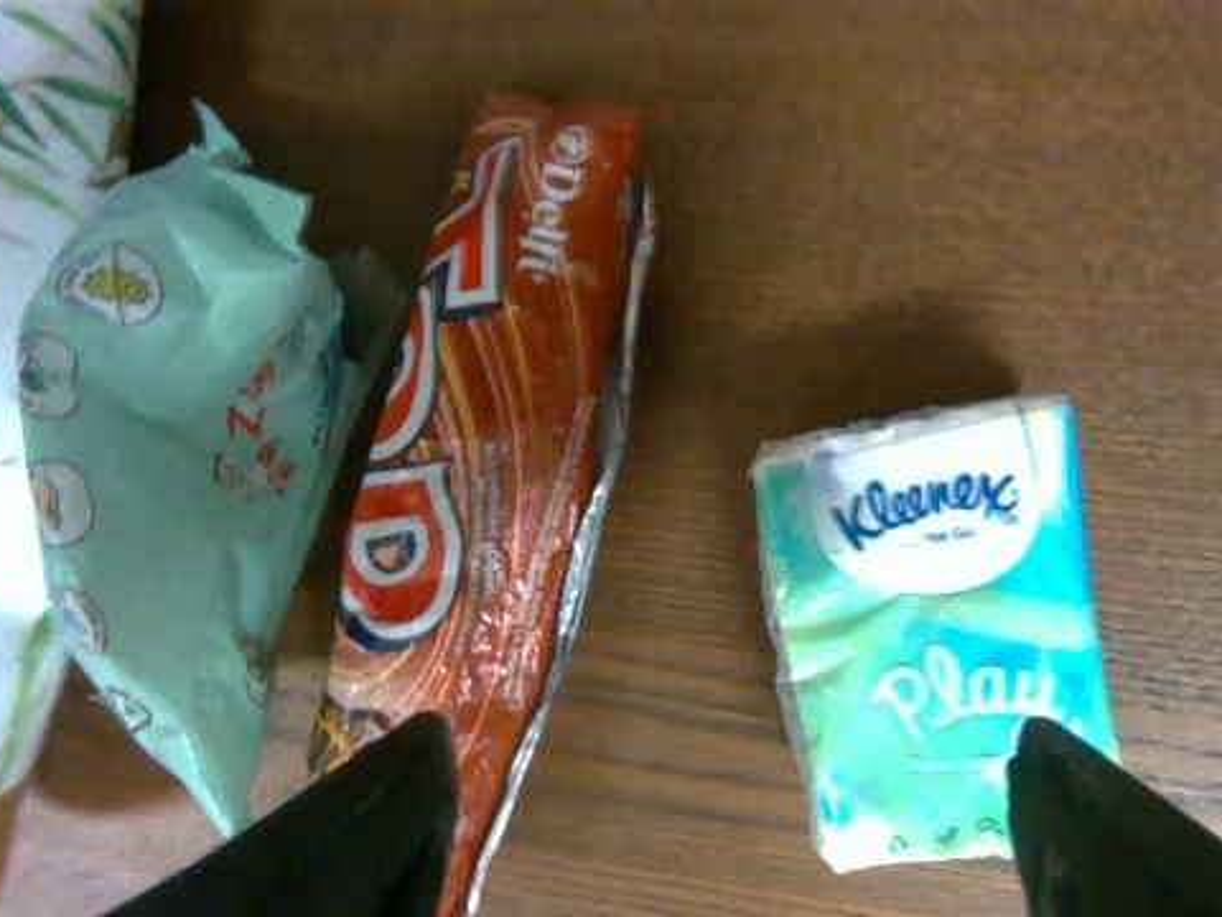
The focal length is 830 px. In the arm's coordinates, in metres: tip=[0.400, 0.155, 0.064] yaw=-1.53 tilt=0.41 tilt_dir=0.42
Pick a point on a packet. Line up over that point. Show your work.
Packet: at (930, 607)
Where the gripper would land: (771, 651)
Gap right in the image ≈ 0.025 m
Gap up in the image ≈ 0.010 m
Image right, in the arm's axes = (cos(yaw), sin(yaw)) = (cos(-1.53), sin(-1.53)) = (0.041, -0.999)
Image up, in the arm's axes = (-sin(yaw), cos(yaw)) = (0.999, 0.041)
Move = gap right * image right + gap up * image up = 0.025 * (0.041, -0.999) + 0.010 * (0.999, 0.041) = (0.011, -0.025) m
Goal = tip + move = (0.400, 0.155) + (0.011, -0.025) = (0.411, 0.130) m
Length of the move = sqrt(0.011^2 + (-0.025)^2) = 0.027 m
Lined up before the move (within 0.02 m)? 0.027 >= 0.02, so no
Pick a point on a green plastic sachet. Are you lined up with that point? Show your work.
Green plastic sachet: at (189, 380)
Where the gripper would land: (771, 651)
Gap right in the image ≈ -0.094 m
Gap up in the image ≈ 0.046 m
Image right, in the arm's axes = (cos(yaw), sin(yaw)) = (cos(-1.53), sin(-1.53)) = (0.041, -0.999)
Image up, in the arm's axes = (-sin(yaw), cos(yaw)) = (0.999, 0.041)
Move = gap right * image right + gap up * image up = -0.094 * (0.041, -0.999) + 0.046 * (0.999, 0.041) = (0.042, 0.096) m
Goal = tip + move = (0.400, 0.155) + (0.042, 0.096) = (0.442, 0.251) m
Length of the move = sqrt(0.042^2 + 0.096^2) = 0.105 m
Lined up (within 0.02 m)? 0.105 >= 0.02, so no
